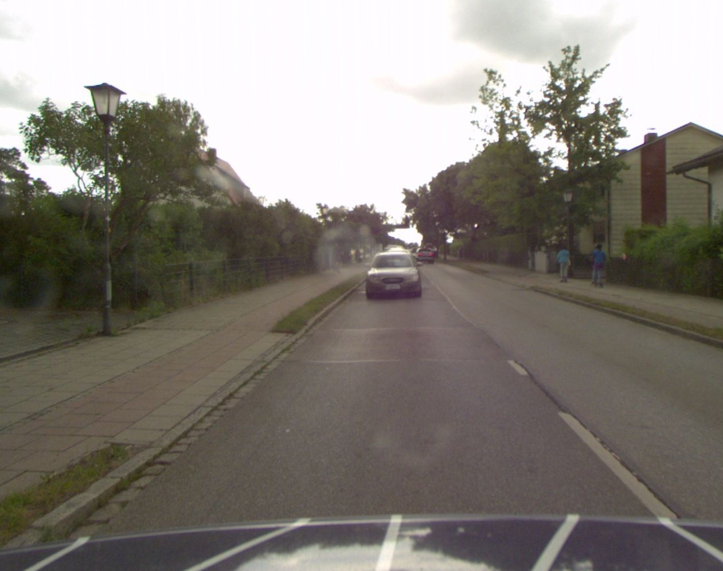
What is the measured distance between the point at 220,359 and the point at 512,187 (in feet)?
78.4

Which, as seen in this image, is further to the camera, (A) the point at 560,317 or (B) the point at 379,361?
(A) the point at 560,317

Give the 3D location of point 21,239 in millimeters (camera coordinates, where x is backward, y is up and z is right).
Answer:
(-12423, 1068, -7655)

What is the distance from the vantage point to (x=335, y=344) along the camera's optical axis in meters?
9.32

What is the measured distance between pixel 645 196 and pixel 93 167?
97.6 ft

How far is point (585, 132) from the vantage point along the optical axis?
2817cm

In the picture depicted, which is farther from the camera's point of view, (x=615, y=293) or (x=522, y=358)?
(x=615, y=293)

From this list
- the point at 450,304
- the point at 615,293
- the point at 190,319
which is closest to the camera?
the point at 190,319

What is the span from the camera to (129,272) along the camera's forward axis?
12.3 meters

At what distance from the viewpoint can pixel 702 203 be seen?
96.8 ft

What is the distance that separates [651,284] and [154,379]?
1497 cm

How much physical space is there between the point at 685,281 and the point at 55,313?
1589 cm

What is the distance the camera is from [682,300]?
44.2 feet

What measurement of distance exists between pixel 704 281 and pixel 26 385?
14522 mm

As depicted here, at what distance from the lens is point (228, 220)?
1871 centimetres

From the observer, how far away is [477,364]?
742 centimetres

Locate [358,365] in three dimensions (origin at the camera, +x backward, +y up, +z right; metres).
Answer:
(-7.57, -1.13, -0.01)

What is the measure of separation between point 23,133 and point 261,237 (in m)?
10.1

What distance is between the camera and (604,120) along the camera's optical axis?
2666cm

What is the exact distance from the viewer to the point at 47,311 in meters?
12.3

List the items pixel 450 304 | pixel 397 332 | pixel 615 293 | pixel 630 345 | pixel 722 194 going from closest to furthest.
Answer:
pixel 630 345 < pixel 397 332 < pixel 450 304 < pixel 615 293 < pixel 722 194

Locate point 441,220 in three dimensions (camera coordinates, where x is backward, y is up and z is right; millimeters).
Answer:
(-59770, 7616, 9590)

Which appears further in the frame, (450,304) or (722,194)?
(722,194)
